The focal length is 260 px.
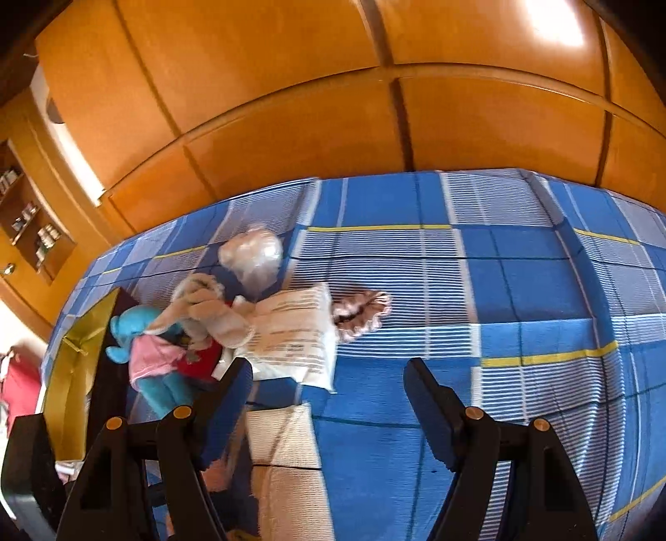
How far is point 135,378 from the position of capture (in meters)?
0.168

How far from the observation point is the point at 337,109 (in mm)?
296

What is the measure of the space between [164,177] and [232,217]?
0.245 meters

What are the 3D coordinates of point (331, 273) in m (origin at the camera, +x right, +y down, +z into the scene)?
(0.004, -0.017, 0.248)

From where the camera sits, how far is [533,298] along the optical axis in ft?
0.560

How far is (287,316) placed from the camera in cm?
18.2

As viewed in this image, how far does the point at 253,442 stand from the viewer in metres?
0.140

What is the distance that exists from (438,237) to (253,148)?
1.067ft

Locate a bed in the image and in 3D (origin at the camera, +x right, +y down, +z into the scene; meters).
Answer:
[520, 266], at (0.184, -0.023, 0.193)

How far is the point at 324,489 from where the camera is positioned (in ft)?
0.400

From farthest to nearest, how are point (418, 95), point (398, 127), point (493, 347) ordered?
point (398, 127)
point (418, 95)
point (493, 347)

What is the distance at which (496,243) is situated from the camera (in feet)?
0.708

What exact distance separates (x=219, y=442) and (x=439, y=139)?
405 mm

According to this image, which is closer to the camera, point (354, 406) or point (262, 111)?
point (354, 406)

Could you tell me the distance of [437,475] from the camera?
0.120 meters

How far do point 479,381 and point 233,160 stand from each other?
1.544ft

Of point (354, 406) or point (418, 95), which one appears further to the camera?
point (418, 95)

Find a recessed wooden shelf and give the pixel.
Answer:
(28, 224)

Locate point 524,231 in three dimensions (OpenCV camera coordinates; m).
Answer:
(0.216, -0.066, 0.213)
